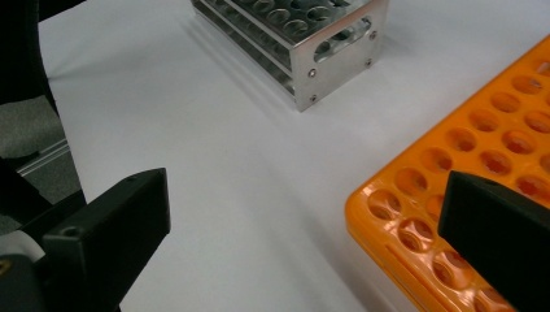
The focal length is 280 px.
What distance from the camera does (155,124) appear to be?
0.968 ft

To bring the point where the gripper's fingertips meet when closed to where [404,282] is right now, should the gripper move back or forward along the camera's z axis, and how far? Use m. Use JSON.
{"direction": "forward", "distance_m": 0.036}

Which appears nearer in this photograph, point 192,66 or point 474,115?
point 474,115

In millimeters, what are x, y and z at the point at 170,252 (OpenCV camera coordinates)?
(-81, 76, 219)

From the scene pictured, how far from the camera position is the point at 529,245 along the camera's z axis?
63 millimetres

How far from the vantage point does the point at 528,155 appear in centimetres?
16.5

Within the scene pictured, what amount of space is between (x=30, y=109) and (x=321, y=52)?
1.70m

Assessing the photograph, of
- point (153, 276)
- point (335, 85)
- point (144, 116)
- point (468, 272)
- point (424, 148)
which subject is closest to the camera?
point (468, 272)

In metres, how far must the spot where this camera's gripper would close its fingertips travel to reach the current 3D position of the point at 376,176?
0.08

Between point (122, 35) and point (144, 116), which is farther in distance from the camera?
point (122, 35)

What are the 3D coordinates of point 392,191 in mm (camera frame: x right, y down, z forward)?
(70, 21, 167)

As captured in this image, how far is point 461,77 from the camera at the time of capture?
0.861 ft

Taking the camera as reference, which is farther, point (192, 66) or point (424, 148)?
point (192, 66)

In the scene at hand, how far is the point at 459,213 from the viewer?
3.23 inches

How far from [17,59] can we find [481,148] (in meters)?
1.43

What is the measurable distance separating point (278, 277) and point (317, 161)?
0.318 ft

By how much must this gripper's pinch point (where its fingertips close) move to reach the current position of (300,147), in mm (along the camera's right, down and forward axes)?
(14, -14, 138)

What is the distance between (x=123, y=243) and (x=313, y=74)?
0.687 feet

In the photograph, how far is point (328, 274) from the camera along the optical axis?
193mm

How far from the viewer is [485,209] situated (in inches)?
2.88

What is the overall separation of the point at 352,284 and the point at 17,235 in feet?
1.36

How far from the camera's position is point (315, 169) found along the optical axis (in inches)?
9.31

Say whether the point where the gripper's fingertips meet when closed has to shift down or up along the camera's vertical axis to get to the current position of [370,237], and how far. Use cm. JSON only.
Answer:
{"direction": "down", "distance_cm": 3.9}

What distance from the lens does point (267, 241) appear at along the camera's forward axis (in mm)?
212

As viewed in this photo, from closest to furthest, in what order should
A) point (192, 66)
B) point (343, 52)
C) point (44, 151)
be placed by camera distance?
1. point (343, 52)
2. point (192, 66)
3. point (44, 151)

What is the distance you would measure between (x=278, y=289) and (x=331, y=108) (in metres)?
0.16

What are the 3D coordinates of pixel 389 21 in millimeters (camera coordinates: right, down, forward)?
(131, -153, 320)
